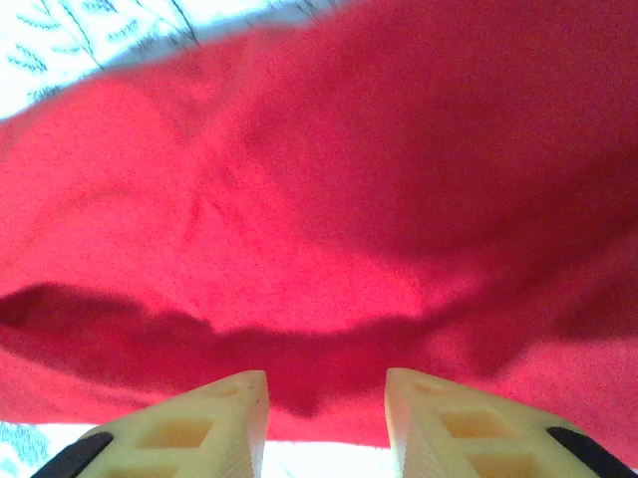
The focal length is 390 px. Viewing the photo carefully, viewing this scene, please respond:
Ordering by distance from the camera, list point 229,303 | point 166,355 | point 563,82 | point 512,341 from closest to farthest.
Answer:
point 563,82 < point 512,341 < point 229,303 < point 166,355

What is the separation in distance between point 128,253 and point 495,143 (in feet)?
0.45

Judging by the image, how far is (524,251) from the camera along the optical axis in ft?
0.37

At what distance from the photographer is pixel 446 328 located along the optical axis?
12.7 centimetres

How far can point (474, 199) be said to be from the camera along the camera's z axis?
11.4 cm

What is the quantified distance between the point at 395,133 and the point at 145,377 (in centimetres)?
14.8

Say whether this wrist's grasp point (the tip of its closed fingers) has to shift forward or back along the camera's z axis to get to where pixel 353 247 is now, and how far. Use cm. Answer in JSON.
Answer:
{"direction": "forward", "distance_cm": 3.7}

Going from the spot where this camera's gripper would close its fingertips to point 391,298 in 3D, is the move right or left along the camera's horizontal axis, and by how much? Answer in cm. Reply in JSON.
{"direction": "right", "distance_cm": 2.2}

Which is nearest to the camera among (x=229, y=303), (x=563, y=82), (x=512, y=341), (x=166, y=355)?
(x=563, y=82)

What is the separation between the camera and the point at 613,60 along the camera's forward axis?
9.4cm

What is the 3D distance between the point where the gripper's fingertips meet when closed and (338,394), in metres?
0.06

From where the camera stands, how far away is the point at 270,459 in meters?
0.17

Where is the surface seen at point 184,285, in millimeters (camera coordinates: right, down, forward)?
(-54, 18, 153)

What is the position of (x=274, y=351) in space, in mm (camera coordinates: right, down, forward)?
(-19, 45, 155)

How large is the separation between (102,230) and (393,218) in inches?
4.47

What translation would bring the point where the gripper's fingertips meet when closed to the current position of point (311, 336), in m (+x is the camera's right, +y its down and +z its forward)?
(-0.005, 0.001, 0.053)

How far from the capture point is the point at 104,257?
16.1cm

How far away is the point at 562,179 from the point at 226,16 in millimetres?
116

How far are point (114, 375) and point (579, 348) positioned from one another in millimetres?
184

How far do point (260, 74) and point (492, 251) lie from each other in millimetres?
86

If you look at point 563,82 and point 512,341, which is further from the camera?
point 512,341

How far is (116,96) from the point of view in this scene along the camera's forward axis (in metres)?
0.12

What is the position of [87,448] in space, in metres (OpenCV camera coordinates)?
(-0.036, 0.033, 0.060)

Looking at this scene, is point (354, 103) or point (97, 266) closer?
point (354, 103)

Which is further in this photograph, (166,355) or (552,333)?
(166,355)

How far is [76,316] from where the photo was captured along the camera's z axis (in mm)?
187

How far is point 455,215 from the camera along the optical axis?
4.61 inches
